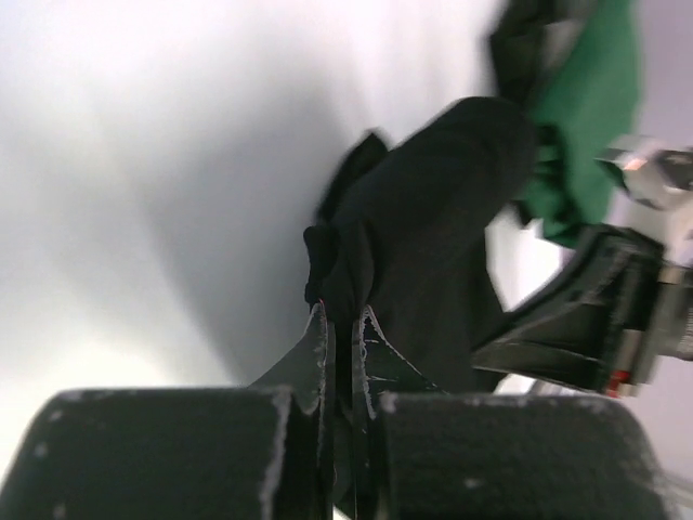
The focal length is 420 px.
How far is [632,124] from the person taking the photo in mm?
437

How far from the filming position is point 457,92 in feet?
1.23

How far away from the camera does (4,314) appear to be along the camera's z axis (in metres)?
0.15

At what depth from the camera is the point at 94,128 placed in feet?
0.55

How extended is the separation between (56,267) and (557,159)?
0.37 metres

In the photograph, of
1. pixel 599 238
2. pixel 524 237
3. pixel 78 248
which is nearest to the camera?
pixel 78 248

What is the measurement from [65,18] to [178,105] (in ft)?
0.16

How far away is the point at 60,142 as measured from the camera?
15.9 cm

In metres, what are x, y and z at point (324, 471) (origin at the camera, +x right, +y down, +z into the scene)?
(-0.004, 0.030, 0.061)

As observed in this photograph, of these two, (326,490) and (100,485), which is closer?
(100,485)

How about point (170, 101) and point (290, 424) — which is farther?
point (170, 101)

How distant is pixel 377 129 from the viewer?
0.978 ft

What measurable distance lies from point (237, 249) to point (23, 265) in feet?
0.30

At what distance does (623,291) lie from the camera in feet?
0.83

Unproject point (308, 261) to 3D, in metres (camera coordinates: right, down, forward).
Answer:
(-0.026, -0.001, 0.263)

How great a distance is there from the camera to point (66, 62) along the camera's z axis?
15.7cm

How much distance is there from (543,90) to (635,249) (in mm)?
187
